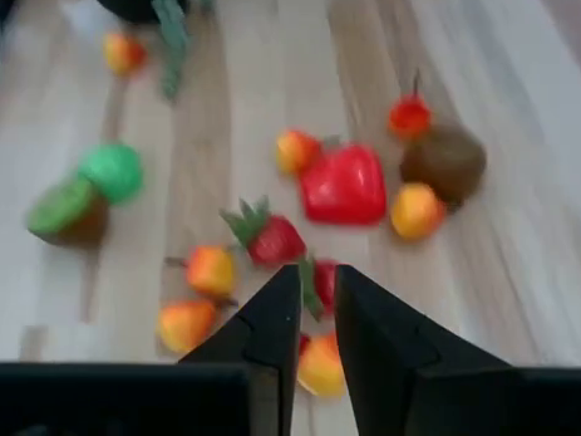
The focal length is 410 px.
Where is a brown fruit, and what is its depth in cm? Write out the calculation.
Location: (444, 161)
Opposite edges: (409, 142), (479, 178)
Span in pixels = √((479 − 409)² + (178 − 142)²) = 79 px
True span ≈ 4.8 cm
Distance from the camera = focal length × true span / span in pixels = 410 × 4.8 / 79 = 24.9 cm
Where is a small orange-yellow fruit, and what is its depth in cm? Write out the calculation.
Location: (419, 209)
Opposite edges: (418, 184), (418, 238)
Span in pixels = 238 − 184 = 54 px
True span ≈ 3.2 cm
Distance from the camera = focal length × true span / span in pixels = 410 × 3.2 / 54 = 24.3 cm
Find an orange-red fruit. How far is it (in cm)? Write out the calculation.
Location: (187, 317)
Opposite edges: (160, 330), (212, 324)
Span in pixels = √((212 − 160)² + (330 − 324)²) = 52 px
True span ≈ 3.0 cm
Distance from the camera = focal length × true span / span in pixels = 410 × 3.0 / 52 = 23.7 cm
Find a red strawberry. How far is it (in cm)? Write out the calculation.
Location: (266, 234)
Opposite edges: (242, 245), (284, 217)
Span in pixels = √((284 − 242)² + (245 − 217)²) = 50 px
True span ≈ 3.0 cm
Distance from the camera = focal length × true span / span in pixels = 410 × 3.0 / 50 = 24.6 cm
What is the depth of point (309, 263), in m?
0.230
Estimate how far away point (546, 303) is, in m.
0.225
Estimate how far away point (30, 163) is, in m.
0.323
